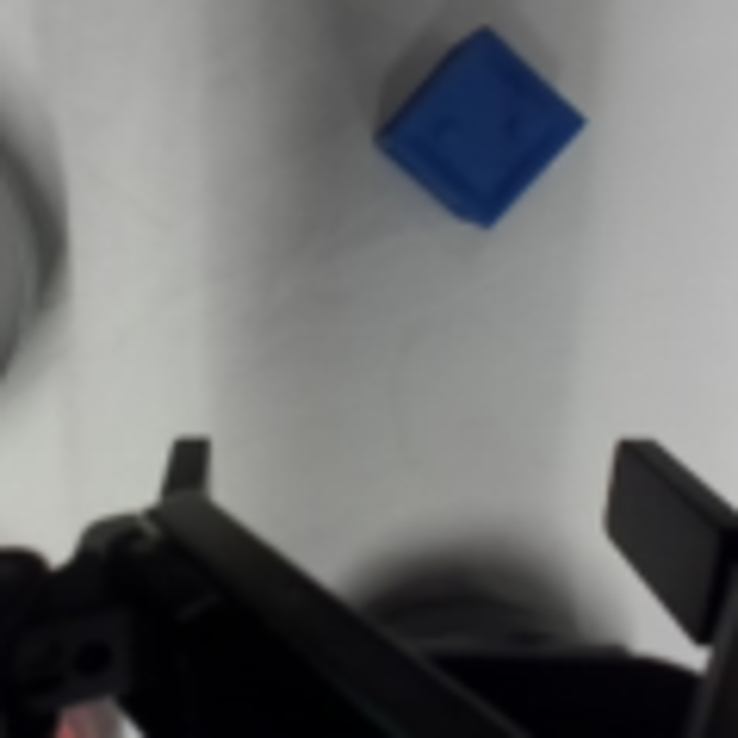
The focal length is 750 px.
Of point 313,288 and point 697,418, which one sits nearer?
point 313,288

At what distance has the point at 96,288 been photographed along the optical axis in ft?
1.137

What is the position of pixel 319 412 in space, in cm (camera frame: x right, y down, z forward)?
(-2.6, 2.2, 37.6)

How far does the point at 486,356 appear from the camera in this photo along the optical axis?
1.237ft

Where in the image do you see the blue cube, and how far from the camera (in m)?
(480,127), 0.302 m

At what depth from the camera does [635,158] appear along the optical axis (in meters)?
0.360

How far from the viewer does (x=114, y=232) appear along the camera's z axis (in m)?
0.341

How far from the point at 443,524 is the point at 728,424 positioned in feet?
0.485

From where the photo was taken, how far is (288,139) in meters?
0.339

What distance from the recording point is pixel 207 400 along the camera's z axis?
368 mm

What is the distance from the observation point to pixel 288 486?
0.385 m

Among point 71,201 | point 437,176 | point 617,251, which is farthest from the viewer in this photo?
point 617,251

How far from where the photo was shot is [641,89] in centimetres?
35.2

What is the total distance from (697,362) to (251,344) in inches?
8.53

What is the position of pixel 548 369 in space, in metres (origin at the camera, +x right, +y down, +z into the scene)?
(0.086, 0.000, 0.382)

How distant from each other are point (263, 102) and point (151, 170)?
60 millimetres

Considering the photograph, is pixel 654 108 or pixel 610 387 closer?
pixel 654 108

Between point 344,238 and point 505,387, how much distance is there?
0.109 meters
